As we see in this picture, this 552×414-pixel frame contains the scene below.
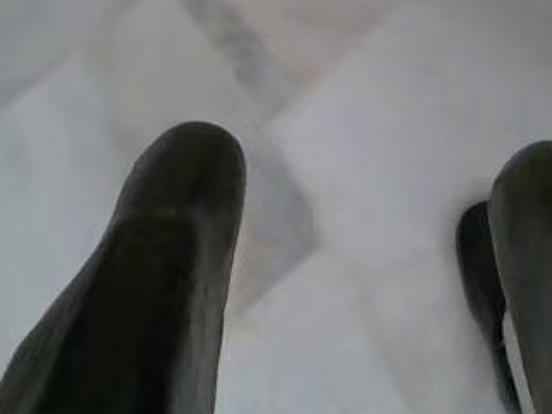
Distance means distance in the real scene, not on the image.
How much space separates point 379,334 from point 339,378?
0.053 meters

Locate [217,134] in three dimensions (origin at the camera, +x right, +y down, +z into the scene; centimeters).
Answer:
(-0.9, -1.1, 10.6)

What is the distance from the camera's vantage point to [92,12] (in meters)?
0.788

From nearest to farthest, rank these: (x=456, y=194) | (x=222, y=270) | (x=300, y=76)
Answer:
(x=222, y=270) → (x=456, y=194) → (x=300, y=76)

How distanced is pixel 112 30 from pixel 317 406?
45.7 cm

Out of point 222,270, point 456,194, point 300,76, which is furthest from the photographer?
point 300,76

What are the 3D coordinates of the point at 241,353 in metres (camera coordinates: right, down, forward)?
(-0.031, 0.132, 0.655)

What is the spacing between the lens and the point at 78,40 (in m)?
0.784

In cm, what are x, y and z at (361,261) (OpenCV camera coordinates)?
(7.9, 5.0, 64.9)

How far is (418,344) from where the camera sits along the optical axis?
2.064ft

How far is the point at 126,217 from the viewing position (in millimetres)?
79

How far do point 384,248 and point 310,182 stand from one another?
9.4 centimetres

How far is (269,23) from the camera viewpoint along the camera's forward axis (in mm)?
741

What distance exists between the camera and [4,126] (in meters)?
0.782

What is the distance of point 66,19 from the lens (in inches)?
31.20

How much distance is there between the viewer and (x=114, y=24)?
30.65 inches

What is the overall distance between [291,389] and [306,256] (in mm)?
119

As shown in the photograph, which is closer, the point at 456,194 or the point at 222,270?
the point at 222,270

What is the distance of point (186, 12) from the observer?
0.762 meters

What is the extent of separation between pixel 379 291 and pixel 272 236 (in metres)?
0.112

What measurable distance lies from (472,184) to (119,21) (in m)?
0.426
